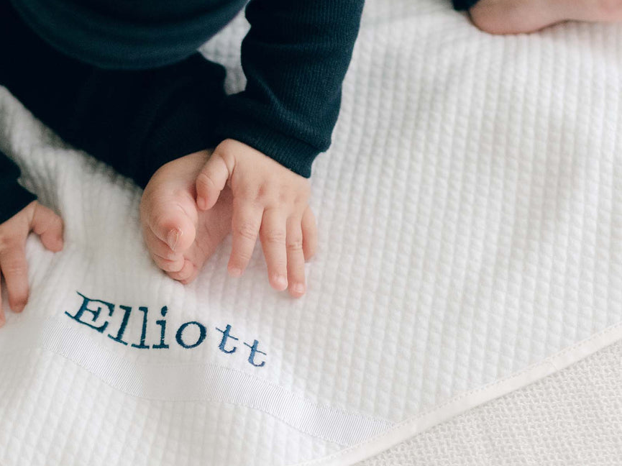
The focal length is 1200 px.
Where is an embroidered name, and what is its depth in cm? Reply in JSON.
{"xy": [181, 334], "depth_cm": 56.3}
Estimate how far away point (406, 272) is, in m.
0.578
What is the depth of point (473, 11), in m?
0.649
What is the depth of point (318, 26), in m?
0.588
